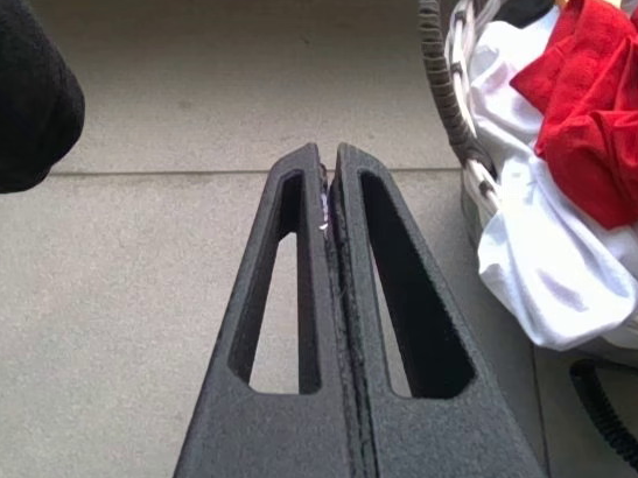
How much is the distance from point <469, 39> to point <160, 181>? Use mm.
The estimated distance from point <160, 181> to point <469, 39> is 408 millimetres.
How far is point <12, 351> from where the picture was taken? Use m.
The camera sees point <12, 351> at a depth of 0.728 metres.
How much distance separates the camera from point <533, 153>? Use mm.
Point <533, 153> sits 428 millimetres from the camera.
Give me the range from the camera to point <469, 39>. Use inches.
The camera sees point <469, 39> at a depth of 19.0 inches.
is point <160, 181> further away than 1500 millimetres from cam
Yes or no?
no
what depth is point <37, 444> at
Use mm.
Point <37, 444> is at a depth of 701 millimetres.
